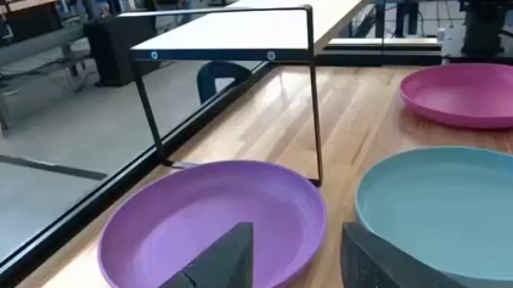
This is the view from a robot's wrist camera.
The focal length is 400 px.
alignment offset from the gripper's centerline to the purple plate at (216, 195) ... left: 0.063 meters, then down: 0.106 meters
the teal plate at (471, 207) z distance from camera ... 0.354 meters
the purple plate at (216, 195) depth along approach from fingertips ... 0.281 meters
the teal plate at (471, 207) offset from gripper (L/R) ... right: 0.174 meters
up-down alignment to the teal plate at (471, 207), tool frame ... down: 0.095 meters
